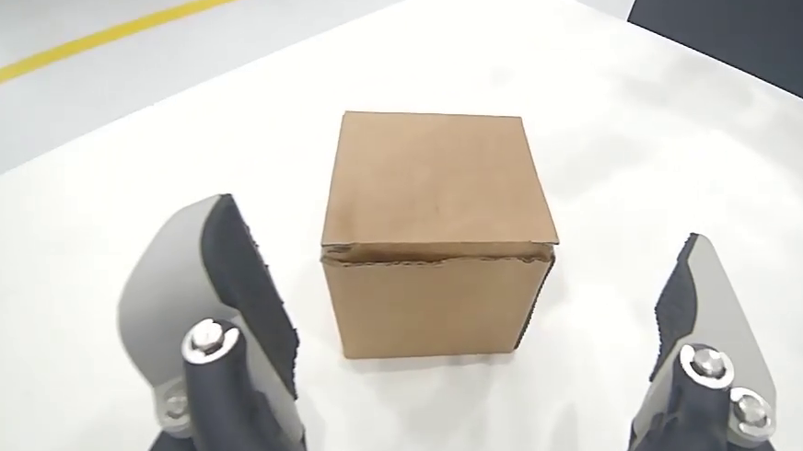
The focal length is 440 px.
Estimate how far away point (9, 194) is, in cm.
24.7
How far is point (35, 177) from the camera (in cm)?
25.8
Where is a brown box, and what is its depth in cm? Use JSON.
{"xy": [437, 239], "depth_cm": 14.7}
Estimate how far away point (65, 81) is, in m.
1.324
